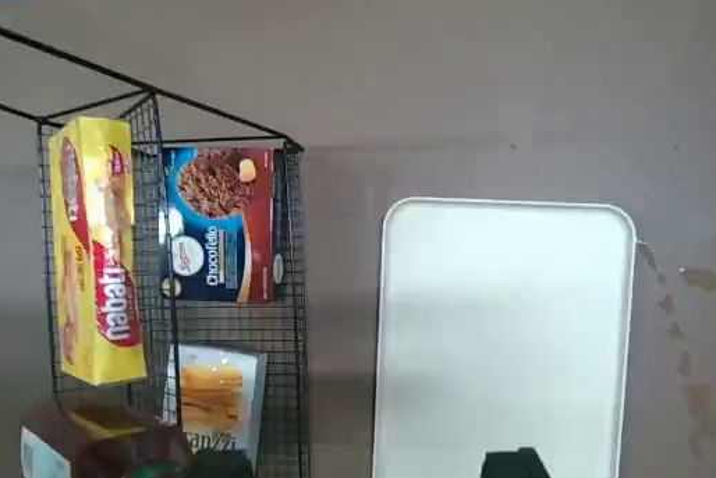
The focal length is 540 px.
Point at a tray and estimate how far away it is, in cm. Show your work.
Pixel: (502, 358)
Opposite edges: (376, 368), (625, 378)
Size in the image = √((625 - 376)² + (378 - 368)²) = 249 px
Actual size ≈ 27.3 cm
Depth = focal length · actual size / size in the image = 540 · 27.3 / 249 = 59.2 cm
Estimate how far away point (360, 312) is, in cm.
60.5
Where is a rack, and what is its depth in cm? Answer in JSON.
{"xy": [297, 369], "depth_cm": 61.3}
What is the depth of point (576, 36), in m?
0.567
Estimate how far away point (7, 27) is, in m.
0.618
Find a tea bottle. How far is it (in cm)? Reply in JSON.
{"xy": [106, 466], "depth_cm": 32.8}
